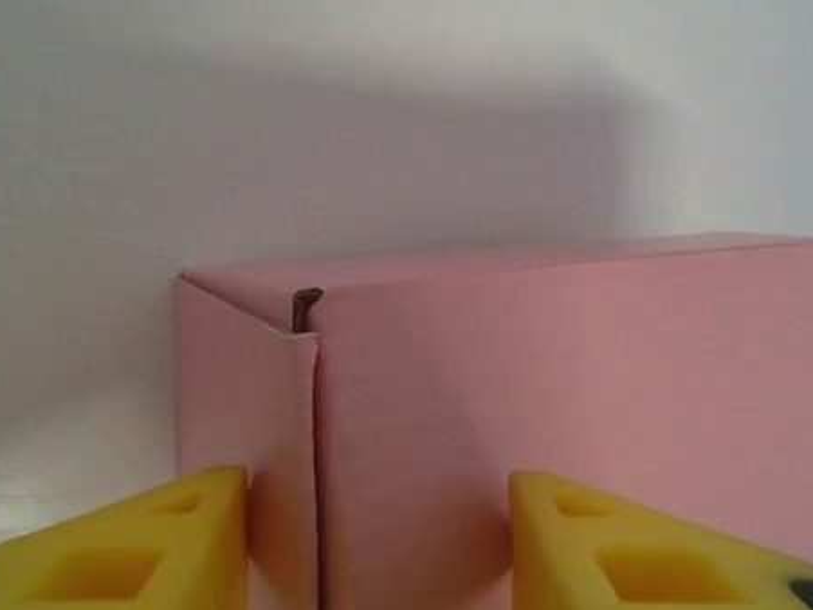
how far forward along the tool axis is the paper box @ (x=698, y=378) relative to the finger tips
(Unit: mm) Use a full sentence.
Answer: Along the gripper's pointing direction, the paper box @ (x=698, y=378) lies ahead of the fingertips by 29 millimetres.
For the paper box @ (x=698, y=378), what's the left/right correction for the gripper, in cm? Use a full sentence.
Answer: The off-center distance of the paper box @ (x=698, y=378) from the gripper centerline is 5.2 centimetres right.
